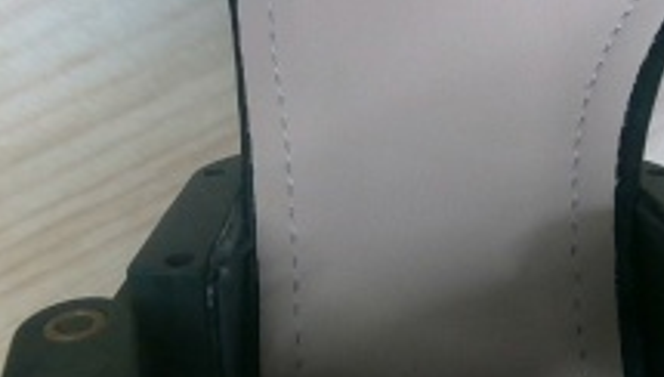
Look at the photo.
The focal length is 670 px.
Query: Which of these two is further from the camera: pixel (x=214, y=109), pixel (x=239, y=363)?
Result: Pixel (x=214, y=109)
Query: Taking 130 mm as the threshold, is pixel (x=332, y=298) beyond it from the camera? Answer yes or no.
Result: No
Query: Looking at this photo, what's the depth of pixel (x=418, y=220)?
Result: 83 mm
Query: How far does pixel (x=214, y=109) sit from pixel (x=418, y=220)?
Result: 89 mm
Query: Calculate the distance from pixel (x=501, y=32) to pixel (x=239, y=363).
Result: 51 mm
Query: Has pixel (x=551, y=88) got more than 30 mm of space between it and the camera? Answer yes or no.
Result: Yes
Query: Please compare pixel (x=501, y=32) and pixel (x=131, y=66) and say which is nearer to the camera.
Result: Pixel (x=501, y=32)
